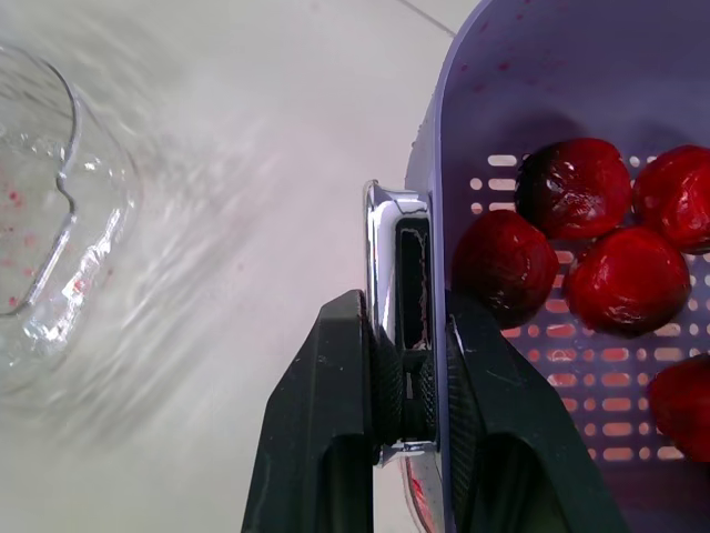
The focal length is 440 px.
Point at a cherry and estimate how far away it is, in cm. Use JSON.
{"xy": [506, 265], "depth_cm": 11.0}
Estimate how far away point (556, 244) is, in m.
0.130
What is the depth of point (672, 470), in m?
0.133
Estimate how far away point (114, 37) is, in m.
0.262
